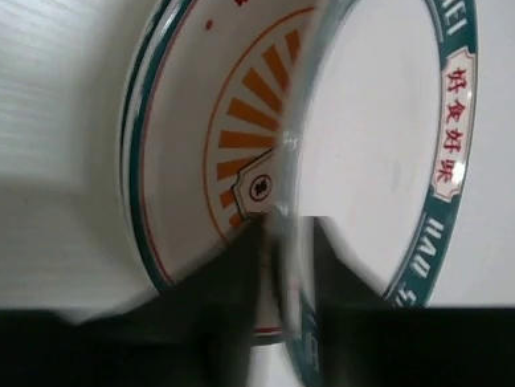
(1) is it lined up with the plate at x=205, y=102 within 1 centimeter or not
Yes or no?
Solution: no
(2) remaining TCP advance to the plate at x=205, y=102?
Solution: Looks like 4.7 centimeters.
